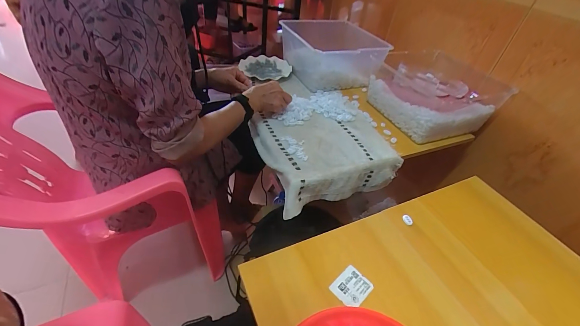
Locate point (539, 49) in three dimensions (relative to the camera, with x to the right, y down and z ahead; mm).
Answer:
(570, -260, 614)

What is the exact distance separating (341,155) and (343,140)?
0.207 feet

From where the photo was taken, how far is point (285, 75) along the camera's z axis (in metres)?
0.884

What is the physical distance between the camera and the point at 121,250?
664mm

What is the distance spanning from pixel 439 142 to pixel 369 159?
229 millimetres

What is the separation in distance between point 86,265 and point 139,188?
30.4cm

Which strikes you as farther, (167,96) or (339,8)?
(339,8)

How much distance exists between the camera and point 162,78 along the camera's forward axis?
1.372 feet

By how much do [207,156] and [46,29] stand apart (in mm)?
388

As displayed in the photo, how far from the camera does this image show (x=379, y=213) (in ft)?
1.726

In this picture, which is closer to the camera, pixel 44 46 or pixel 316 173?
pixel 44 46

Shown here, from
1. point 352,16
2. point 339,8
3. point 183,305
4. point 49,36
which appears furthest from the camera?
point 352,16

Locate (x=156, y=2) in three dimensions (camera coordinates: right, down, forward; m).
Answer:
(-0.187, -0.225, 0.375)

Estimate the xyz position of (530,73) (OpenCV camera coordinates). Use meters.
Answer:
(0.575, -0.215, 0.642)

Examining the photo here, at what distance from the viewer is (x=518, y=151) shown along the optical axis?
704 mm

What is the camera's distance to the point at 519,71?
662 mm

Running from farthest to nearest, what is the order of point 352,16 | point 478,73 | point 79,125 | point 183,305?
point 352,16 > point 183,305 > point 478,73 > point 79,125

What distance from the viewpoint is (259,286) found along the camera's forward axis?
1.387 ft

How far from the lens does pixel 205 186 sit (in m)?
0.660

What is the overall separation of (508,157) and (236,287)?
2.914 feet

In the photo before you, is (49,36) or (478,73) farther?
(478,73)

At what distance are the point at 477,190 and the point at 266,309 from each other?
52.2 centimetres

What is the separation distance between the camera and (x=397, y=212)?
528mm
